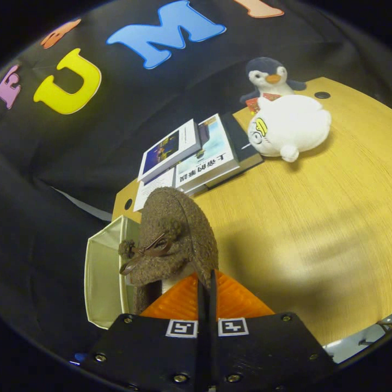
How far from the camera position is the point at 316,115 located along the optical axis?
0.852 ft

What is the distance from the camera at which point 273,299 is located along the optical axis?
0.239 metres

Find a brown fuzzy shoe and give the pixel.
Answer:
(179, 236)

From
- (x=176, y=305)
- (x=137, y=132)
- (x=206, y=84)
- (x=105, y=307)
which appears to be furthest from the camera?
(x=137, y=132)

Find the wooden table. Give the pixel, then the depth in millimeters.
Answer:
[344,217], 224 millimeters

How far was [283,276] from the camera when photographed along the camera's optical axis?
0.249m

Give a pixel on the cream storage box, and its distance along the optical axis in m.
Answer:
(103, 272), 0.391 m

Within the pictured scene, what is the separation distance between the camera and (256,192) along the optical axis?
0.367 metres

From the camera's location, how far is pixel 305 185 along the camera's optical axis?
301 millimetres

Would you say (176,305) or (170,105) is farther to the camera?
(170,105)

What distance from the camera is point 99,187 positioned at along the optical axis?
908 mm

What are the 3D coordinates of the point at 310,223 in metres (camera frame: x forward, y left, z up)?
(0.264, -0.199, -0.053)

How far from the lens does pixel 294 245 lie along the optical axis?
0.865 ft

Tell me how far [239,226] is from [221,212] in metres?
0.064

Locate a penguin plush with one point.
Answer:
(270, 76)

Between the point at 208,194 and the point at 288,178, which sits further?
the point at 208,194

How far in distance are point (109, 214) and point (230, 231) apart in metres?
0.998

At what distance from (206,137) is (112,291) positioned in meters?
0.553

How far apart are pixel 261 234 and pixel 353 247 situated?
0.589ft

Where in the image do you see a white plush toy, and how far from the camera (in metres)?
(289,128), 0.289 metres

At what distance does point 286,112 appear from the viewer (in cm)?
28.9

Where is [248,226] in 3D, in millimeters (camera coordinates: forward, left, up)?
(341, -106, -69)
